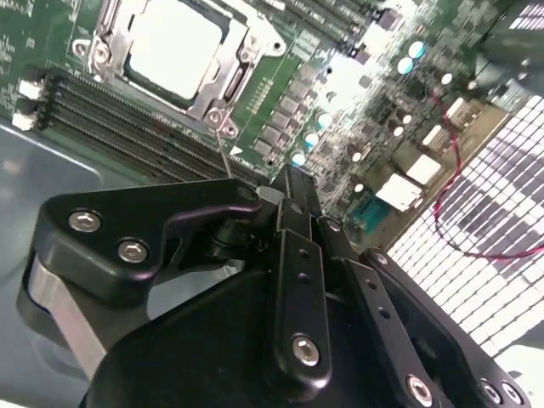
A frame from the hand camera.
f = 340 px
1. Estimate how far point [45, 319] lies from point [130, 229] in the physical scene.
around 0.030 metres
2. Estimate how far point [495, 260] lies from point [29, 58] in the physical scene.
around 0.263 metres
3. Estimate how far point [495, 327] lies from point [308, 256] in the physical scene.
around 0.093 metres
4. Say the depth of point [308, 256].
around 0.093 metres
